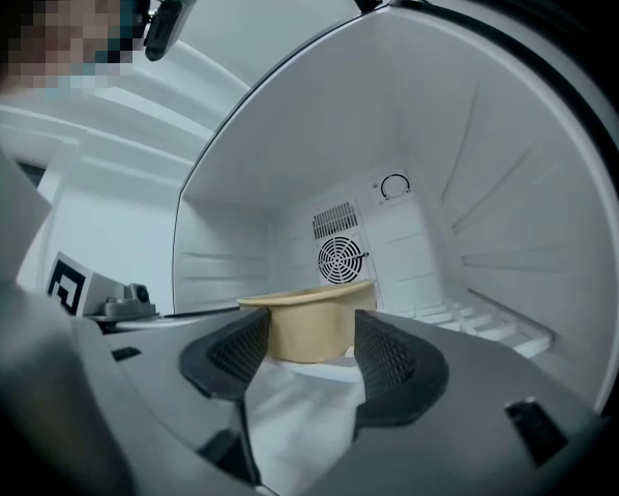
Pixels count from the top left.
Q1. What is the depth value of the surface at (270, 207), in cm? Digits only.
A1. 32.2

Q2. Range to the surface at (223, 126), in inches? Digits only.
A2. 5.6

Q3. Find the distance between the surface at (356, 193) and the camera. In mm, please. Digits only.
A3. 260

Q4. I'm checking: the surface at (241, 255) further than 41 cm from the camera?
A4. no

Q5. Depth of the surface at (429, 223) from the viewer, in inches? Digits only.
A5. 7.5

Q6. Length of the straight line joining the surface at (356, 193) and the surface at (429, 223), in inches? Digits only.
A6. 5.1

